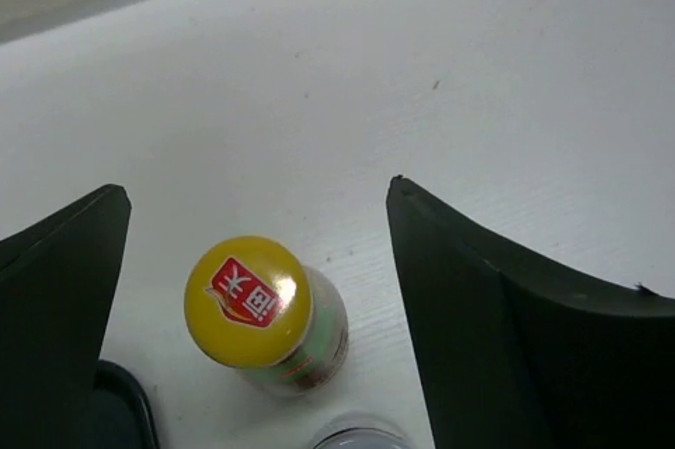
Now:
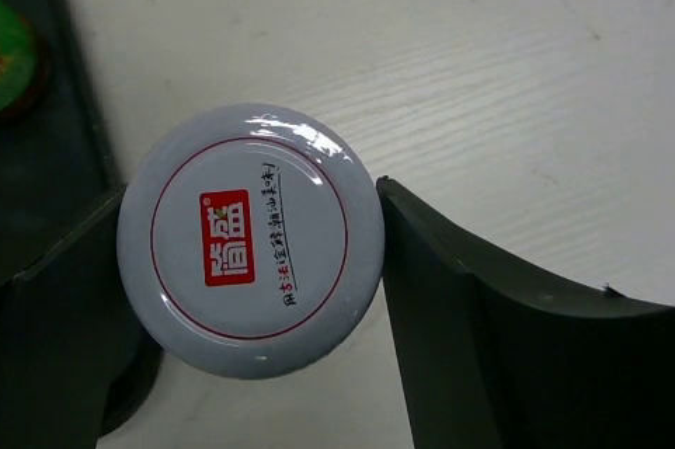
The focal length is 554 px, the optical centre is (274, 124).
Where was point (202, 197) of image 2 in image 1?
moved
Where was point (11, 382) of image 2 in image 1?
on the gripper
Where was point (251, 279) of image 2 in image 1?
moved
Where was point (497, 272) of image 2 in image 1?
on the gripper
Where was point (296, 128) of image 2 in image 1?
moved
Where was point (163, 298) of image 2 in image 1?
moved
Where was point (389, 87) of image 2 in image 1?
out of view
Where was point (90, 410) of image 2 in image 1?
on the gripper
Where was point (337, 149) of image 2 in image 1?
moved
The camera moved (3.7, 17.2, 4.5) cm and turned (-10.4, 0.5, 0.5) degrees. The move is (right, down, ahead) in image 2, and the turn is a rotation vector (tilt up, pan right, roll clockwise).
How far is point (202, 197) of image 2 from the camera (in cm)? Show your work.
Match in image 1: it moved, so can't triangulate
Depth ≈ 11.7 cm
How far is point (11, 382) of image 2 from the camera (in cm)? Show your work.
Match in image 1: it moves with the camera, so can't triangulate
Depth ≈ 7.8 cm
